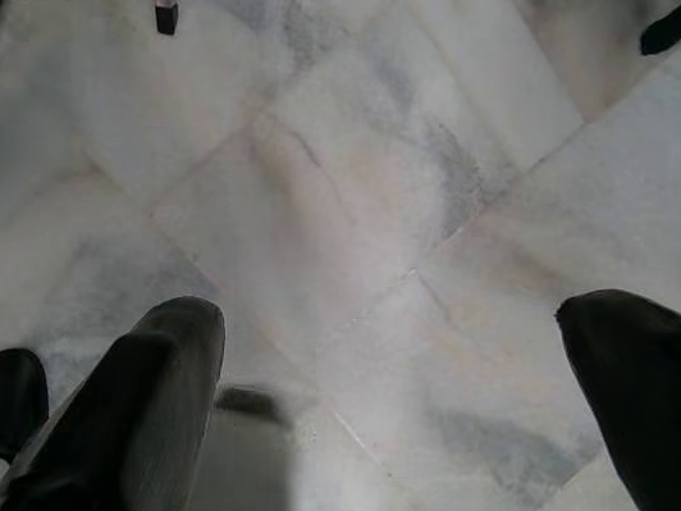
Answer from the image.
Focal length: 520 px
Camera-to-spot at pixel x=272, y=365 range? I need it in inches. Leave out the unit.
24.3
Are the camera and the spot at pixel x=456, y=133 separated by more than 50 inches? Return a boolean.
false
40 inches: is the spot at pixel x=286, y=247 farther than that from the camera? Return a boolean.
false
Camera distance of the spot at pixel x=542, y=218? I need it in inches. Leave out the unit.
26.0
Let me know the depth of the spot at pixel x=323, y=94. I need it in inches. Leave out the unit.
24.7
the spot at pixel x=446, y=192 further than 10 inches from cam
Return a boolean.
true
